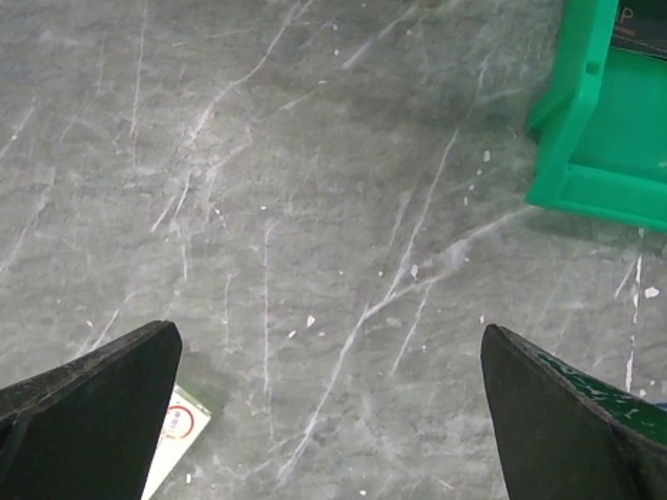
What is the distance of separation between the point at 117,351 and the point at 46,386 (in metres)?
0.022

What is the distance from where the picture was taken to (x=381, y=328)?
1.062 feet

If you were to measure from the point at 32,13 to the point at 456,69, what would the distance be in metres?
0.259

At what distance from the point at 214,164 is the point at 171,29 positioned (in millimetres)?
88

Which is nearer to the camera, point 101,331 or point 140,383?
point 140,383

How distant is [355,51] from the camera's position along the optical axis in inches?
13.52

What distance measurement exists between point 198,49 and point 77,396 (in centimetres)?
28.5

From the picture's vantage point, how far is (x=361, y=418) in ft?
1.042

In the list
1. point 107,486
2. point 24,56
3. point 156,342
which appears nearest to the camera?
point 107,486

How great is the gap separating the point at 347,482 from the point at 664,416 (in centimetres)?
25.2

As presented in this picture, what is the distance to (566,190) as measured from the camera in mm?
295

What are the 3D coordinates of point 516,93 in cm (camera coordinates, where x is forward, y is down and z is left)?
(34.2, -9.6, -11.3)

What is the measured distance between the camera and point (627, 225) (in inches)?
13.12

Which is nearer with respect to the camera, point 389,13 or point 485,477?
point 485,477

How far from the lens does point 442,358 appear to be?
0.322 metres

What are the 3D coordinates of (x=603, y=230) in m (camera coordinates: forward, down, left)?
(0.333, -0.012, -0.164)

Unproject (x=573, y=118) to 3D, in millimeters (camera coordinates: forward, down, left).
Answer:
(268, -63, -116)

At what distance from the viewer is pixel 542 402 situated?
11.5 centimetres

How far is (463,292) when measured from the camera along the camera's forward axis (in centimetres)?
32.7

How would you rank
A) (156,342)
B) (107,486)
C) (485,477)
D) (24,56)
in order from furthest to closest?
(24,56) > (485,477) > (156,342) > (107,486)

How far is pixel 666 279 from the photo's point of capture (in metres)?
0.329

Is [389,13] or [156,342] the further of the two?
[389,13]

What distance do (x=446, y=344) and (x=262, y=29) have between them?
0.219m
